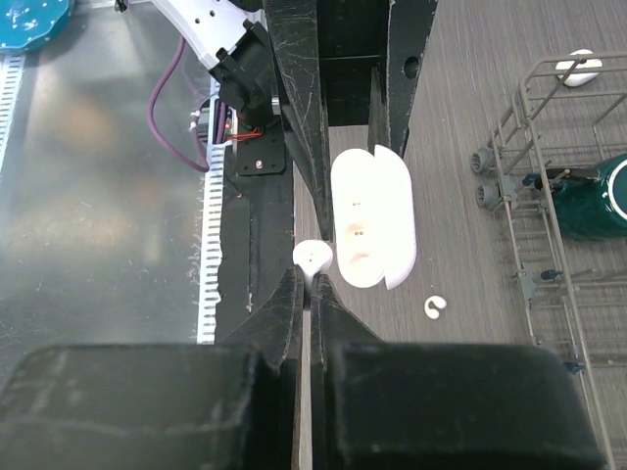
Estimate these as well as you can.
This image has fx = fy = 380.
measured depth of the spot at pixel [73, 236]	55.0 cm
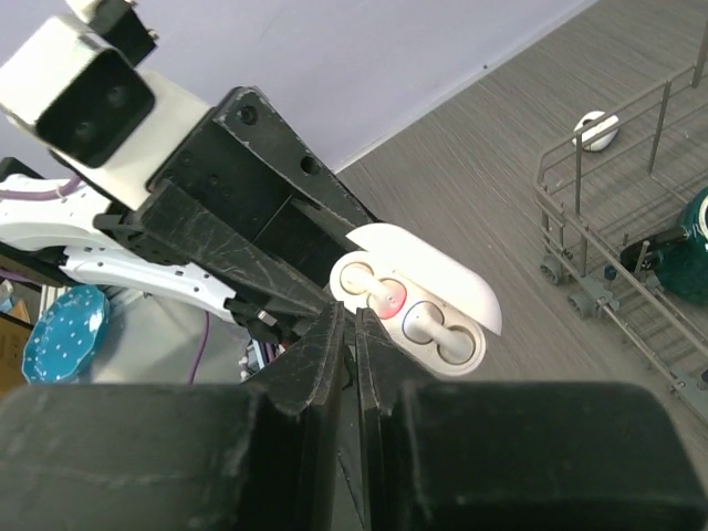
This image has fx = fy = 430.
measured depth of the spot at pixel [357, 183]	68.0 cm
